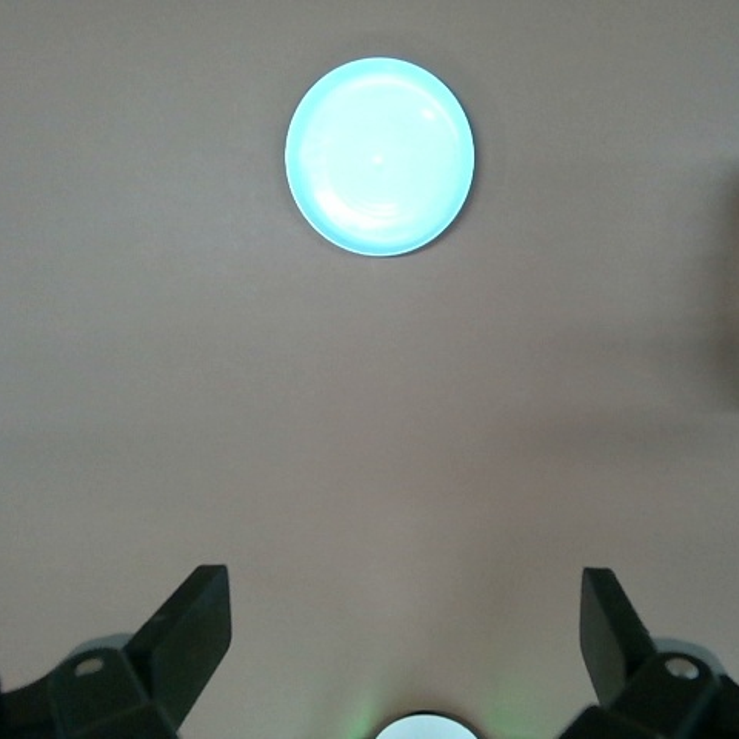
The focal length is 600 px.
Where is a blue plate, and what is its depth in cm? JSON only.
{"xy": [381, 145], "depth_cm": 59.0}
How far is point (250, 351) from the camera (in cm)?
63.9
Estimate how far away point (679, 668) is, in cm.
10.5
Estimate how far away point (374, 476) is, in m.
0.659
